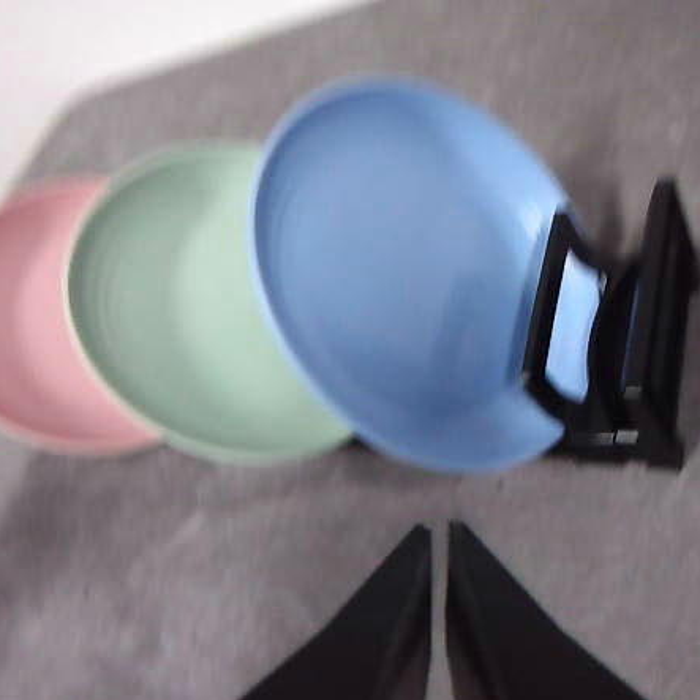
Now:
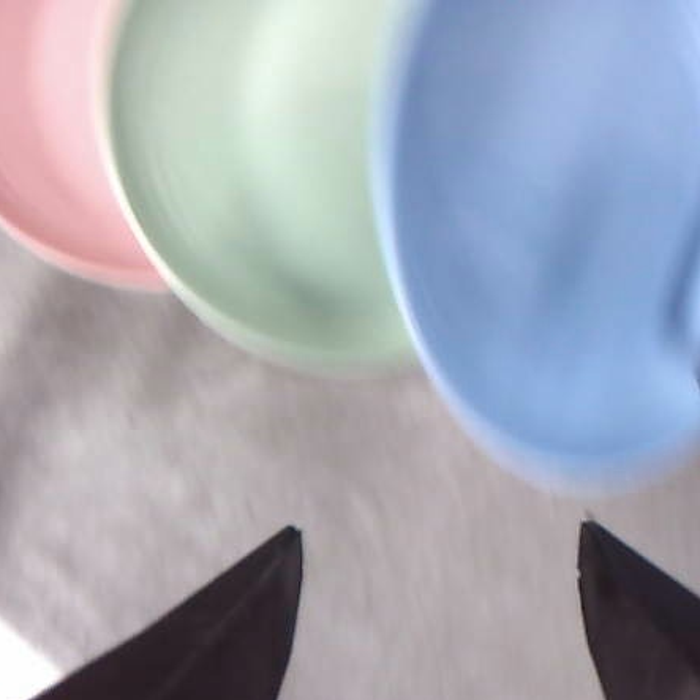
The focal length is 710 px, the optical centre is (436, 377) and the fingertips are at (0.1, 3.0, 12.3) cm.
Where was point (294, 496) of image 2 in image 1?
[235, 614]
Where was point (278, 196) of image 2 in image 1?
[212, 357]
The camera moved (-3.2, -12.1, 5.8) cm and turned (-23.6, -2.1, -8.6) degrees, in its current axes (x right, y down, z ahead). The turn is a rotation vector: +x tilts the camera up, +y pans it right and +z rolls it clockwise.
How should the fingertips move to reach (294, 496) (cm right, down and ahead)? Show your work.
Same point in image 1: (235, 614)
Lens distortion: small
Corrected for the turn = (235, 614) rotated by (23.6, 2.1, 8.6) degrees = (260, 284)
Disparity in y = 284 - 496 = -212 px
Pixels from centre = 284 - 377 = -93 px
Depth = (focal length · move down - pixels from centre · move ahead) / disparity = (710 · (-12.1) - (-93) · 5.8) / (-212) = (-8591 - (-539.4)) / (-212) = -8051.6 / (-212) = 38.0 cm
Right of the camera = (x - centre x) · depth / focal length = (294 - 436) · 38.0 / 710 = -7.6 cm
Down from the camera = (y - centre y) · depth / focal length = (496 - 377) · 38.0 / 710 = 6.4 cm
From the fingertips = (right, down, depth) - fingertips = (-7.6, 6.4, 38.0) - (0.1, 3.0, 12.3) = (-7.7, 3.4, 25.7) cm
Would the fingertips close on that exact spot? no
